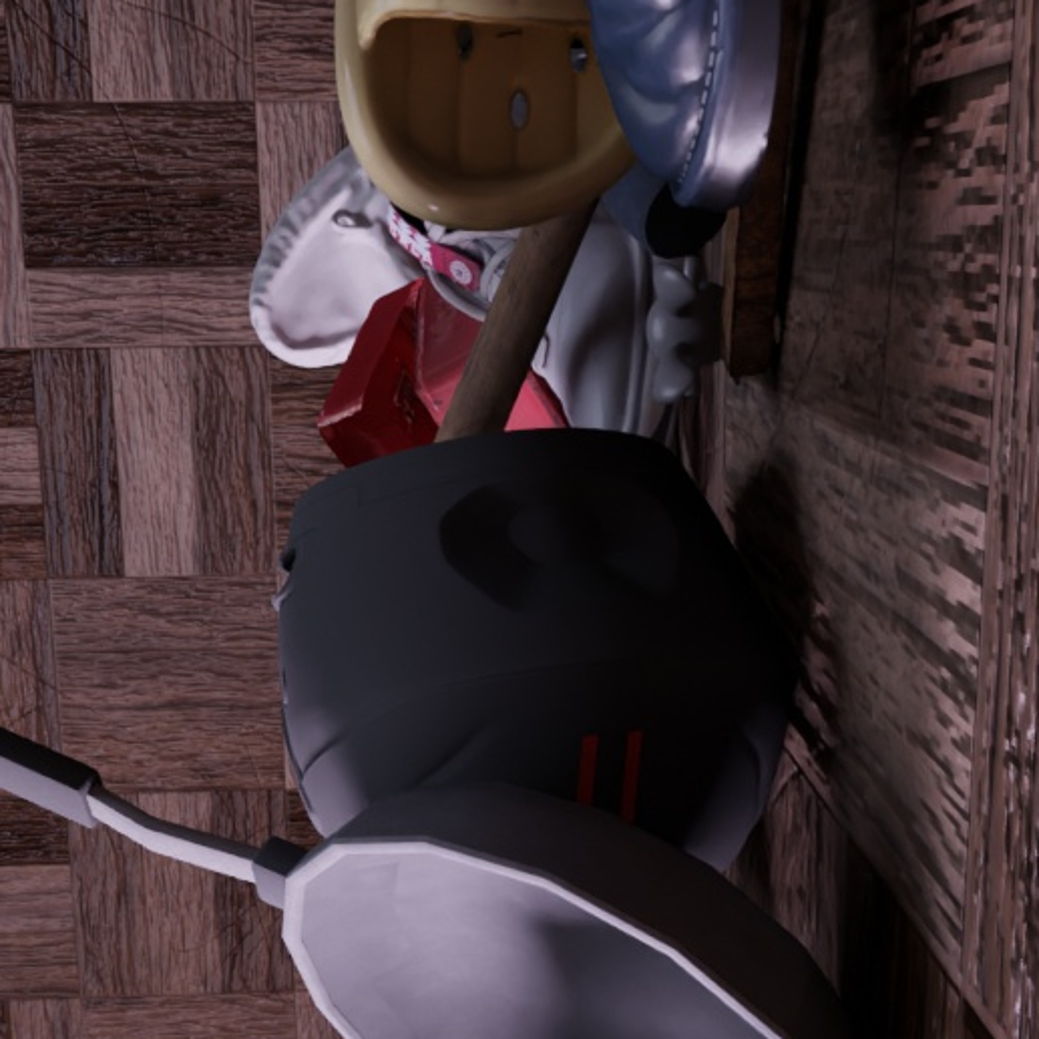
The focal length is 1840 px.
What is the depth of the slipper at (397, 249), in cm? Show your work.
Edge pixels: (267, 232), (609, 331)
Real span across the view ≈ 18.8 cm
Span in pixels = √((609 - 267)² + (331 - 232)²) = 356 px
Depth = focal length × real span / span in pixels = 1840 × 18.8 / 356 = 97.2 cm
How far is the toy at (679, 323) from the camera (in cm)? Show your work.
Edge pixels: (683, 259), (683, 399)
Real span across the view ≈ 4.9 cm
Span in pixels = 399 - 259 = 140 px
Depth = focal length × real span / span in pixels = 1840 × 4.9 / 140 = 64.4 cm
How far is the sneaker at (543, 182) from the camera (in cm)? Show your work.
Edge pixels: (391, 26), (506, 424)
Real span across the view ≈ 18.3 cm
Span in pixels = √((506 - 391)² + (424 - 26)²) = 414 px
Depth = focal length × real span / span in pixels = 1840 × 18.3 / 414 = 81.3 cm
